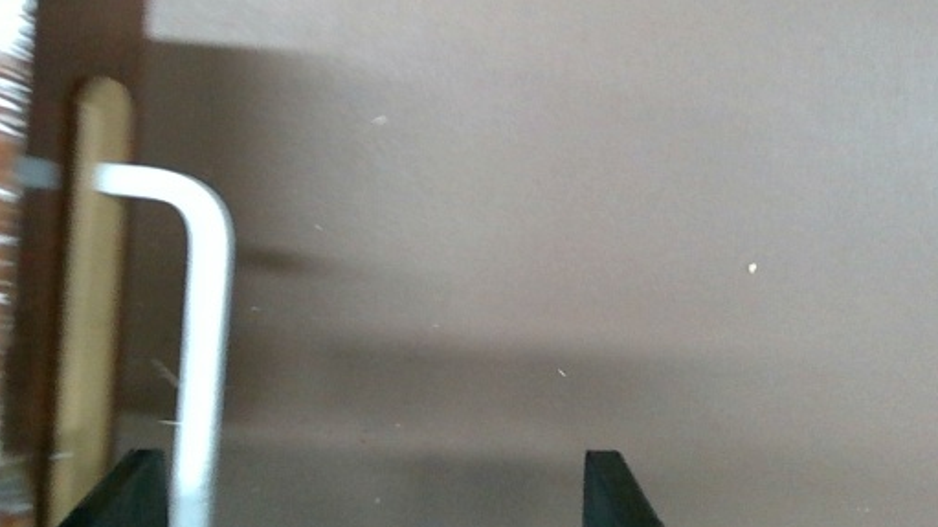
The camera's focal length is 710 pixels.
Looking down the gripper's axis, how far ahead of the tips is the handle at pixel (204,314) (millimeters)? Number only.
16
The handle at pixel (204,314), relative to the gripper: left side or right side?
left
